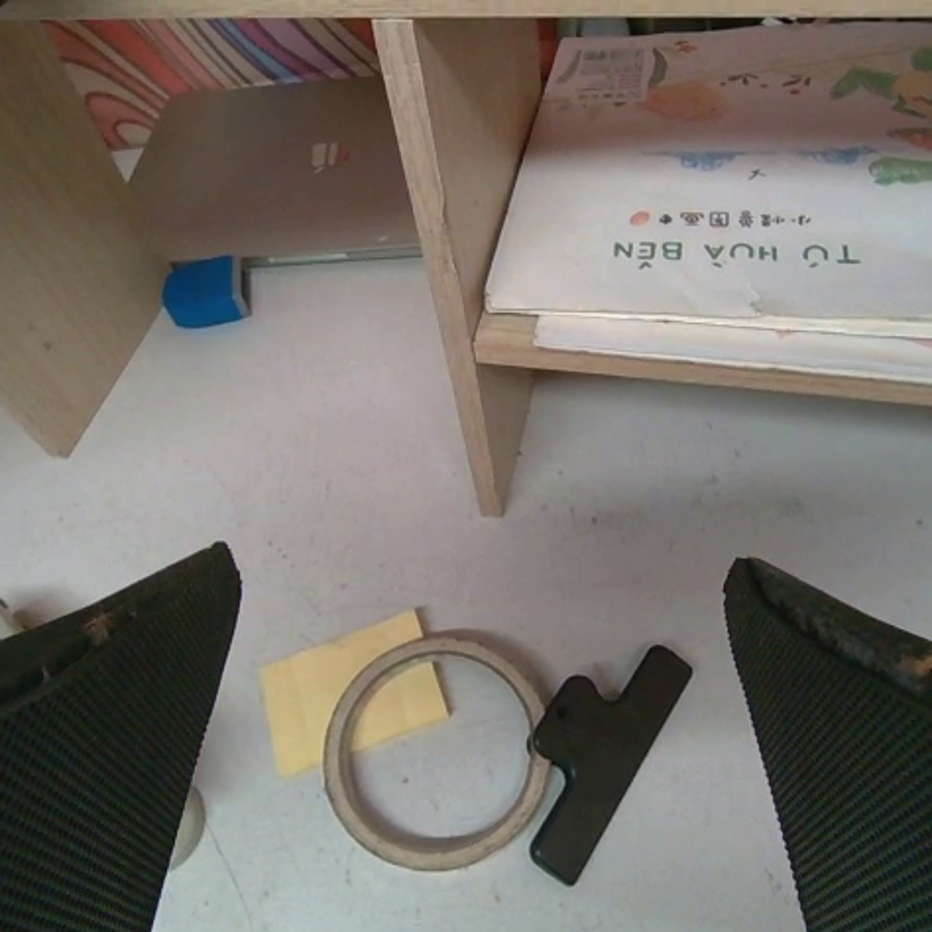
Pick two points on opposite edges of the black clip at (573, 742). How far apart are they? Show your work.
True size ≈ 4.4 cm
Edge pixels: (538, 723), (635, 776)
Size in the image = √((635 - 538)² + (776 - 723)²) = 111 px
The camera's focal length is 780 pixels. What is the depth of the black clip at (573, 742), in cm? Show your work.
Depth = focal length · true size / size in the image = 780 · 4.4 / 111 = 30.9 cm
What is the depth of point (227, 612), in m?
0.144
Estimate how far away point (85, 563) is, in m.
0.398
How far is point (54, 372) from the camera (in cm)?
42.1
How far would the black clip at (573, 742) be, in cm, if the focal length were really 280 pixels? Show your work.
Depth = focal length · true size / size in the image = 280 · 4.4 / 111 = 11.1 cm
